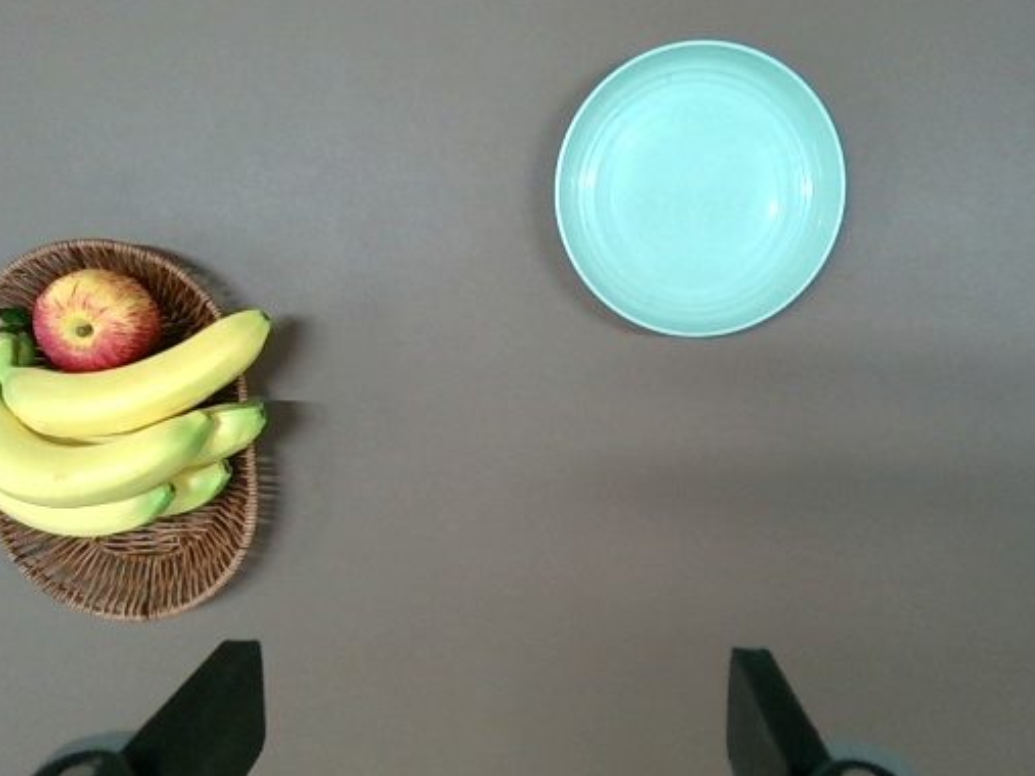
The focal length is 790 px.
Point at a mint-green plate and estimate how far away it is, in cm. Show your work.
Location: (701, 160)
Edges: (700, 41), (700, 335)
Span in pixels = 335 − 41 = 294 px
Actual span ≈ 19.8 cm
Depth = focal length × actual span / span in pixels = 790 × 19.8 / 294 = 53.2 cm
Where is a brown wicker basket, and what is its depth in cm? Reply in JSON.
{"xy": [158, 568], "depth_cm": 59.7}
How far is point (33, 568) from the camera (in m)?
0.582
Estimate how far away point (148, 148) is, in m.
0.563
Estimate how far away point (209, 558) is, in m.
0.590
